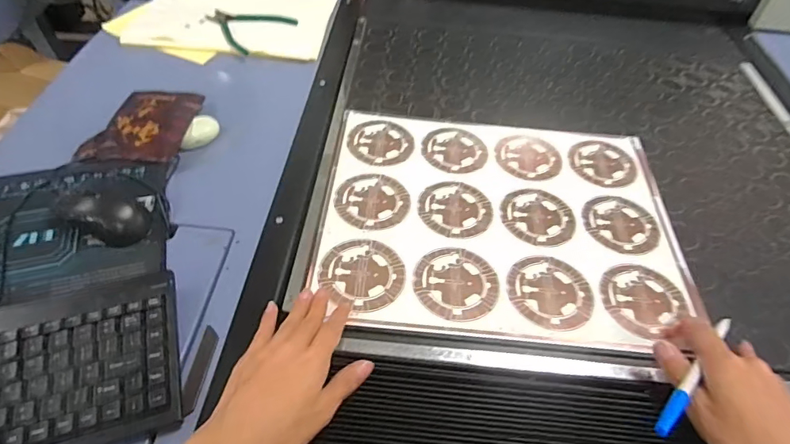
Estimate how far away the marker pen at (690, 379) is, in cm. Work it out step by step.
Edges: (726, 318), (659, 436)
Physical size across the line of sight ~ 11.7 cm
Size in pixels = sqrt((726 - 659)**2 + (436 - 318)**2) = 136 px
Focal length ~ 470 px
Distance = focal length * physical size / size in pixels = 470 * 11.7 / 136 = 40.4 cm
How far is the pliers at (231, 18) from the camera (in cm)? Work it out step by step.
Edges: (204, 15), (298, 25)
Physical size across the line of sight ~ 15.9 cm
Size in pixels = sqrt((298 - 204)**2 + (25 - 15)**2) = 95 px
Distance = focal length * physical size / size in pixels = 470 * 15.9 / 95 = 78.7 cm
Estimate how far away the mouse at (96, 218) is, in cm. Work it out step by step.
Edges: (62, 194), (146, 236)
Physical size across the line of sight ~ 10.2 cm
Size in pixels = sqrt((146 - 62)**2 + (236 - 194)**2) = 94 px
Distance = focal length * physical size / size in pixels = 470 * 10.2 / 94 = 51.0 cm
